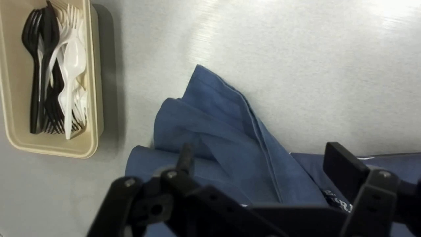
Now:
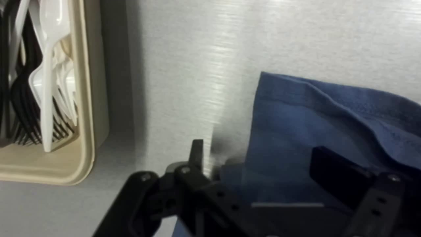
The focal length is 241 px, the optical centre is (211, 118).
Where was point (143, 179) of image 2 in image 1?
on the gripper
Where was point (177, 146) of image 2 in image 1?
[141, 139]
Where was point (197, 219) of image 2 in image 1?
on the gripper
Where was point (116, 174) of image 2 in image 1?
[107, 153]
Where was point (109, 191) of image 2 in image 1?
[102, 162]
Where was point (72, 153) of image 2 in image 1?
[83, 140]
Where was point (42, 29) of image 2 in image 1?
[65, 68]
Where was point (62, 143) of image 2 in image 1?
[75, 134]
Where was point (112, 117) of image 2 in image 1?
[106, 121]
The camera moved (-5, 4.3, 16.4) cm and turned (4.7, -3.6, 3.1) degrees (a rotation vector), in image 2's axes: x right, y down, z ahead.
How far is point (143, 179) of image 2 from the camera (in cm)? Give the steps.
Same point in image 1: it moves with the camera, so can't triangulate
Estimated depth ≈ 10.9 cm
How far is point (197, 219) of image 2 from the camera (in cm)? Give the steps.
Same point in image 1: it moves with the camera, so can't triangulate
Estimated depth ≈ 10.1 cm
